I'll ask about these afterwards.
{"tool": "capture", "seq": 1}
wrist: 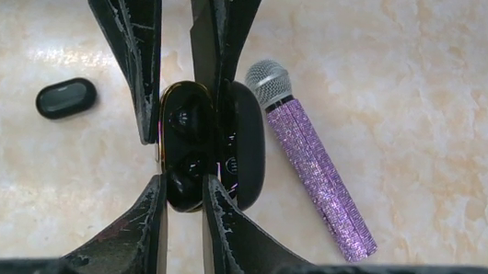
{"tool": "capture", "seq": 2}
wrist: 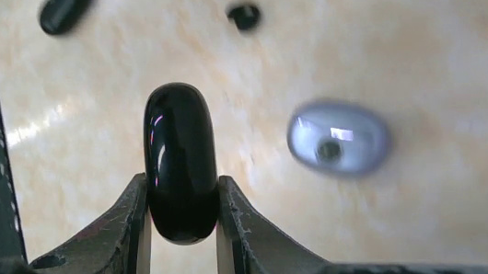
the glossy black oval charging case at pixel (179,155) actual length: 52 millimeters.
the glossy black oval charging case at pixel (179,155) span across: 22 millimeters.
